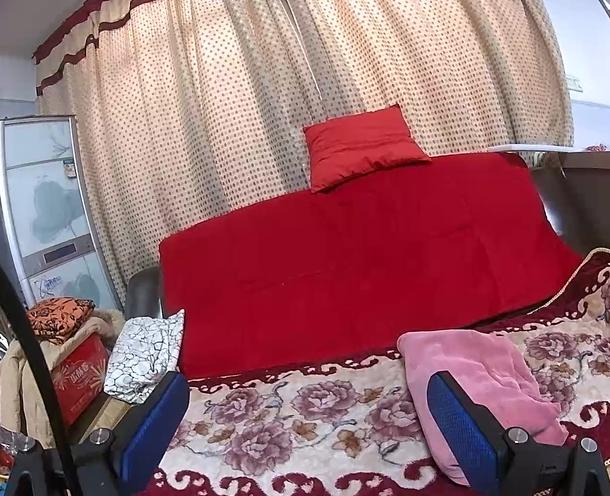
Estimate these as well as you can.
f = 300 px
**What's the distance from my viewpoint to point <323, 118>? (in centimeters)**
Around 113.8 centimeters.

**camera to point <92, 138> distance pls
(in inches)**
About 44.1 inches.

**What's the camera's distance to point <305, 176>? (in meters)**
Depth: 1.143 meters.

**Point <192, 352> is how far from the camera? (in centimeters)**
That's 84.5 centimeters.

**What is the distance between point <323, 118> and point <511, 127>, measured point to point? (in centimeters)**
About 82.5 centimeters apart.

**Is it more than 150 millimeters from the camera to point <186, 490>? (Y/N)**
Y

